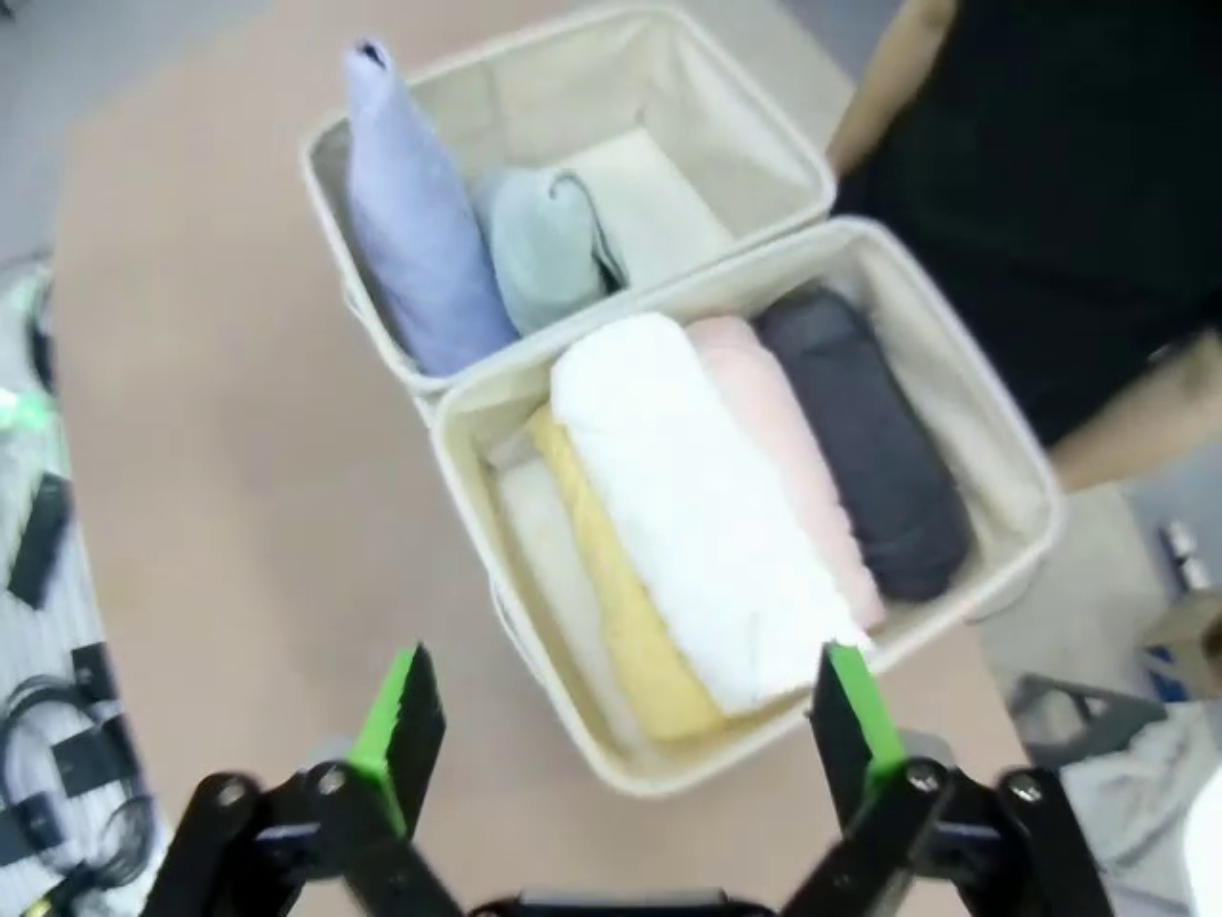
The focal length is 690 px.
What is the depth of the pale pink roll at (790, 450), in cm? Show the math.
Physical size: about 20.6 cm
Opposite edges: (714, 318), (883, 611)
Size in the image = sqrt((883 - 714)^2 + (611 - 318)^2) = 338 px
Depth = focal length * physical size / size in the image = 690 * 20.6 / 338 = 42.1 cm
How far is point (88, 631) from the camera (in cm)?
56.8
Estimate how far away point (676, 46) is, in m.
0.436
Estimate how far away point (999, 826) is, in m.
0.080
